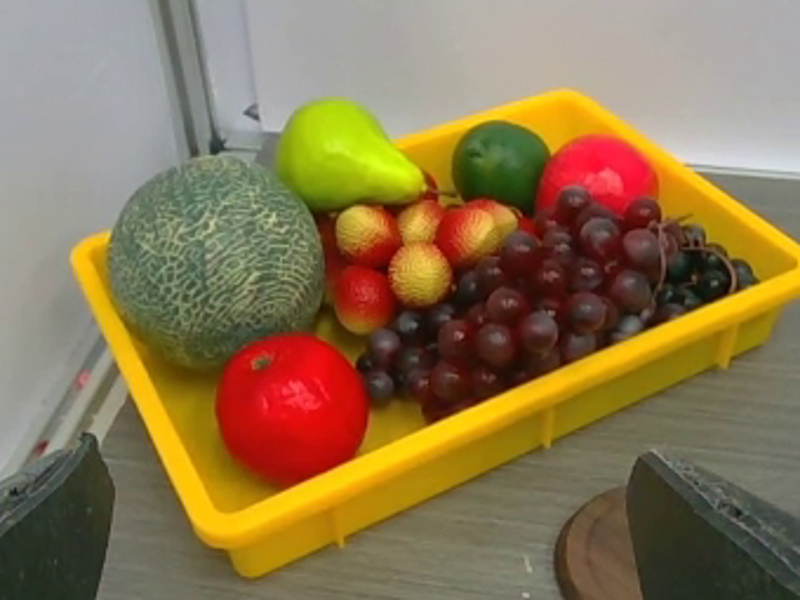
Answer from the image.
Q: with the netted green melon as reference, is the round brown coaster located at x=594, y=549 up or down in the image
A: Down
Q: which way should the gripper go, right or left, to line up with the netted green melon?
A: Left
Q: As the image shows it, is the round brown coaster located at x=594, y=549 left or right of the netted green melon?
A: Right
